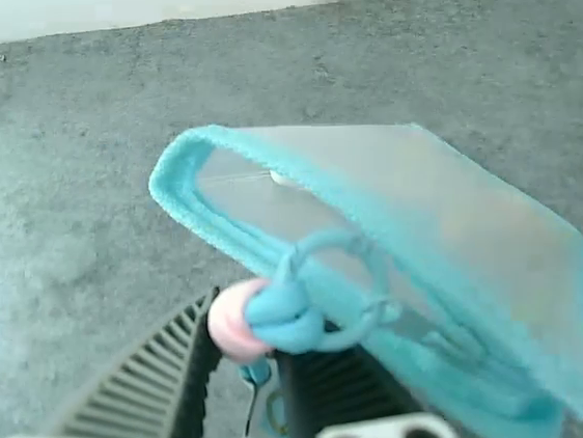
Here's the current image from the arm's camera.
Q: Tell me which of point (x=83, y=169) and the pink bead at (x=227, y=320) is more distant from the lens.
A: Point (x=83, y=169) is further.
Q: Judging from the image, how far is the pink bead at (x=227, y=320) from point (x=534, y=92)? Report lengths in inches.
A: They're about 9 inches apart.
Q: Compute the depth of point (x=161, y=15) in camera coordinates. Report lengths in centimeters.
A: Maybe 29 centimeters.
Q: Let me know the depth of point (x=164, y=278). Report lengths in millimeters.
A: The depth is 223 millimeters.
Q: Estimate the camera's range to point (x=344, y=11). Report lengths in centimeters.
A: 28 centimeters or so.
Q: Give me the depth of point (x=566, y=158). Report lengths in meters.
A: 0.25 meters, roughly.
